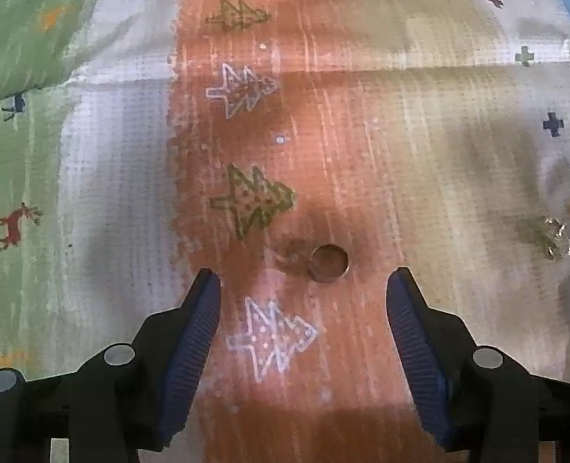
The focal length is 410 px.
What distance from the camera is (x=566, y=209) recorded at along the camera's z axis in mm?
204

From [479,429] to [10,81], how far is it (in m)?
0.31

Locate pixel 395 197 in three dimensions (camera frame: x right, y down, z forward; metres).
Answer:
(0.058, -0.017, 0.208)

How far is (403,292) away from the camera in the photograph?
109 millimetres

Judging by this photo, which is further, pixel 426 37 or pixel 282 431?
pixel 426 37

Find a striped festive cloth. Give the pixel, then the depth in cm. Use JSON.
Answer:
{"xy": [362, 19], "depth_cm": 23.9}

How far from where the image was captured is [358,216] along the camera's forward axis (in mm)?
205

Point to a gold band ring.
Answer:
(329, 262)

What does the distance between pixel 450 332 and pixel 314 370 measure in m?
0.10

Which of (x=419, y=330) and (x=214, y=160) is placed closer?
(x=419, y=330)

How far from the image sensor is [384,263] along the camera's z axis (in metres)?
0.20

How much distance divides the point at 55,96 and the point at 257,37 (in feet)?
0.44

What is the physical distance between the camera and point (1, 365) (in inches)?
6.85

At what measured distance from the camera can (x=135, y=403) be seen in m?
0.07

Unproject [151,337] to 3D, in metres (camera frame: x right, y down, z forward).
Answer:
(-0.031, 0.025, 0.091)

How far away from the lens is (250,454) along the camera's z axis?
166 millimetres

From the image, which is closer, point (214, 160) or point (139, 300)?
point (139, 300)

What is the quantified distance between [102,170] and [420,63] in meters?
0.20

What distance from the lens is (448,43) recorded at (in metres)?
0.23
